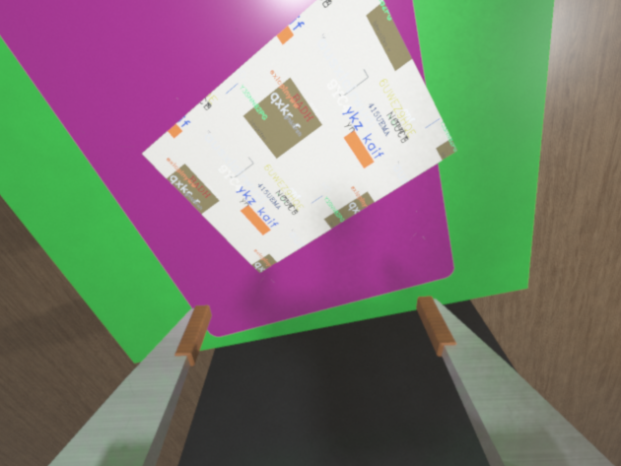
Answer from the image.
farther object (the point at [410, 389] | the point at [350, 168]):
the point at [410, 389]
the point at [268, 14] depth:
30.5 centimetres
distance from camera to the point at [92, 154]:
37.0 centimetres
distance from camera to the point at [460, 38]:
31.6 centimetres
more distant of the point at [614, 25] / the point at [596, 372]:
the point at [596, 372]
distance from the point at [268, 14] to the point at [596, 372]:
252.9 centimetres
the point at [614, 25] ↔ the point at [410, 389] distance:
130.8 centimetres
